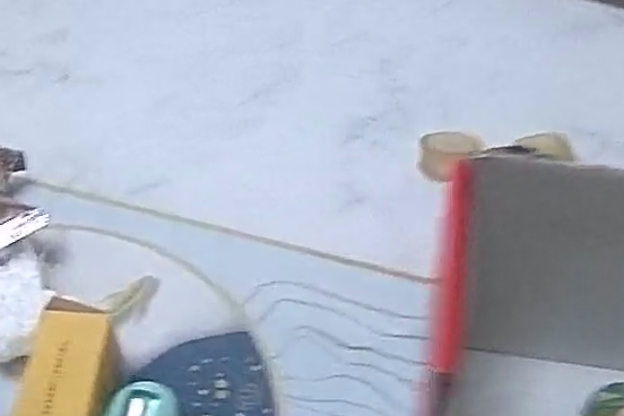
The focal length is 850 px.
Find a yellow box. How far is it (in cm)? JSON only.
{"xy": [68, 381], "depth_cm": 33.1}
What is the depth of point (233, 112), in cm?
48.5
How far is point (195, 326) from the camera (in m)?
0.385
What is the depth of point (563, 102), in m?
0.468
